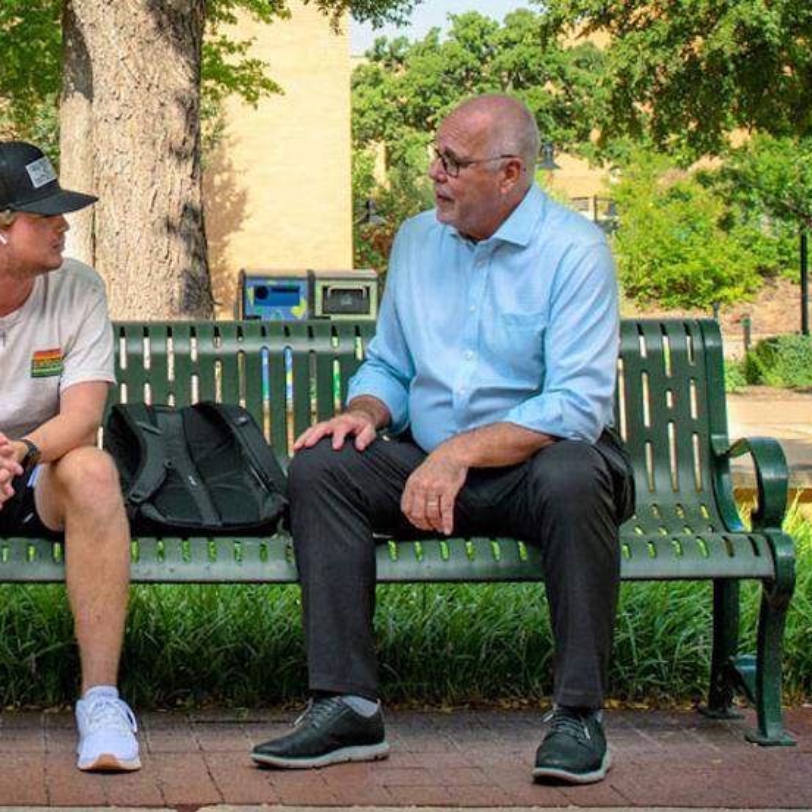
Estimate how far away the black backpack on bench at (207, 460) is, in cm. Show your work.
Opposite edges: (116, 466), (282, 467)
Real span ≈ 35.9 cm
Span in the image = sqrt((282 - 116)^2 + (467 - 466)^2) = 166 px
Focal length ≈ 2200 px
Depth = focal length * real span / span in the image = 2200 * 35.9 / 166 = 475.8 cm
